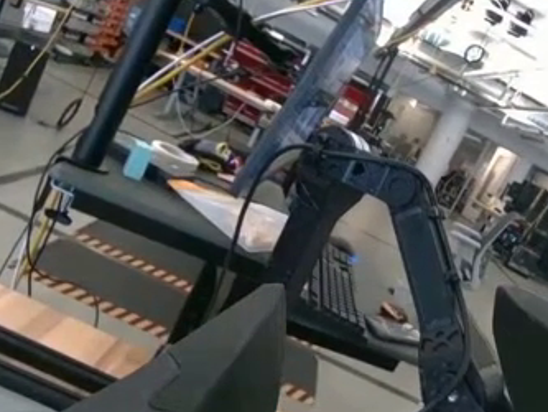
which farther point (13, 236) vs point (224, 205) = point (13, 236)
lens-to-point (428, 88) distance = 499.8 centimetres
deeper object, point (410, 223) vs point (73, 386) = point (73, 386)
closest between point (13, 399) and point (162, 312) = point (13, 399)
direct distance point (162, 312)–point (224, 205) = 167.1 centimetres
